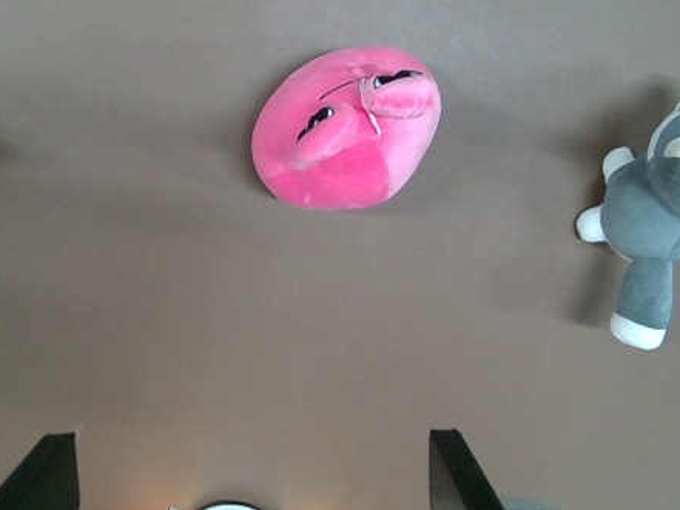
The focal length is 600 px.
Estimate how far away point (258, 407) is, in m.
0.74
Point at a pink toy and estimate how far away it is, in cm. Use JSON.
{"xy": [343, 134], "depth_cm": 46.5}
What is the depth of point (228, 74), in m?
0.64
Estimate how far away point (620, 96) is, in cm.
65.1
